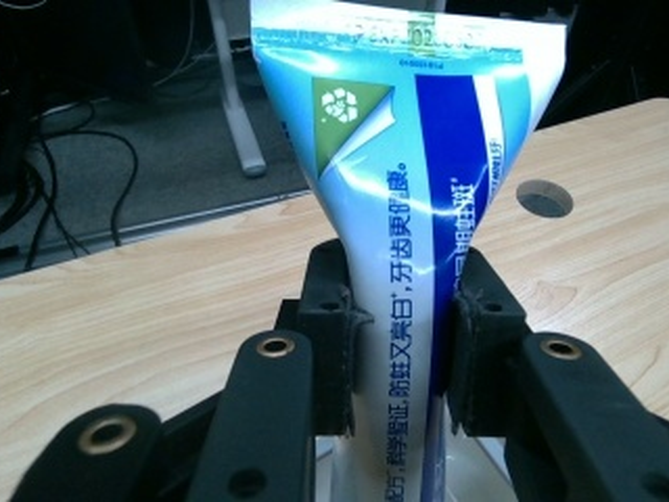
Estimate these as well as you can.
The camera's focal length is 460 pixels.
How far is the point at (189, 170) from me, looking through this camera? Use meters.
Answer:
Estimated at 1.396 meters.
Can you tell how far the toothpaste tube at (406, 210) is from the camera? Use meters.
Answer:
The toothpaste tube at (406, 210) sits about 0.084 meters away.
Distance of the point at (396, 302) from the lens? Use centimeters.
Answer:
About 8.5 centimeters from the camera.
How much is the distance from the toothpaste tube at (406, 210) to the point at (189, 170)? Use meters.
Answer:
Around 1.409 meters.
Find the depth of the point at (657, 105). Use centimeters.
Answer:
Depth: 48.8 centimeters.
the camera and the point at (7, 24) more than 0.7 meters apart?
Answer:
yep
